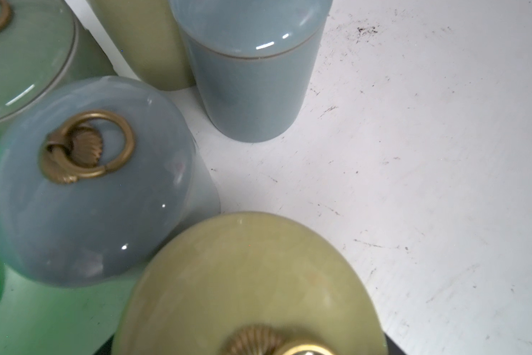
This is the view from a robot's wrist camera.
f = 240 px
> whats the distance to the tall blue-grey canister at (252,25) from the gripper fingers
About 0.115 metres.
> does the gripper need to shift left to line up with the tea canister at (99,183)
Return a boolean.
True
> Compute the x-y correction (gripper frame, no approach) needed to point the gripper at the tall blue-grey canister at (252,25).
Right: 0.001 metres, up: 0.100 metres.
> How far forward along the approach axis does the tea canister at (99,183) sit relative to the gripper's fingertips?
About 0.009 metres.
